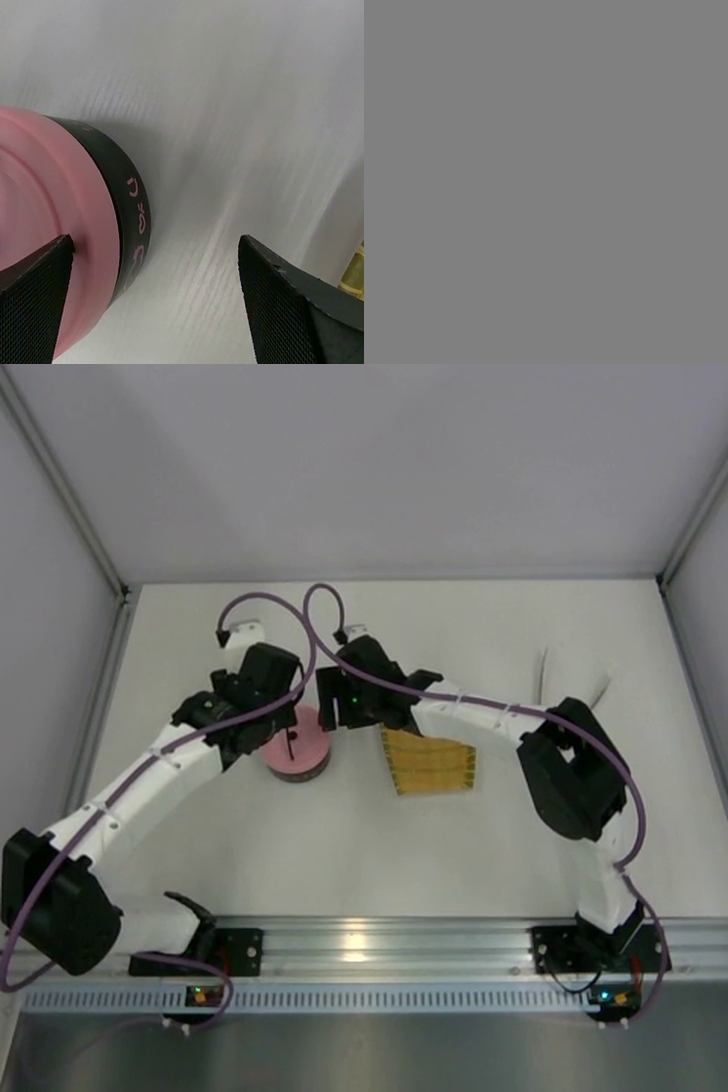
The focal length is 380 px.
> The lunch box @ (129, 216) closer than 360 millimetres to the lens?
Yes.
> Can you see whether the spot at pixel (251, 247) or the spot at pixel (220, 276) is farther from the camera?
The spot at pixel (220, 276).
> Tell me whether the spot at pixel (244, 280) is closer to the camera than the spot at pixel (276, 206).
Yes.
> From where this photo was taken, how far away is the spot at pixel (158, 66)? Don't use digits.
Two hundred nine millimetres.
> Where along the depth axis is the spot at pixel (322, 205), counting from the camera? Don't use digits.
One hundred ninety-four millimetres.
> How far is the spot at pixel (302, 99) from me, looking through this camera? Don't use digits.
One hundred ninety-two millimetres.
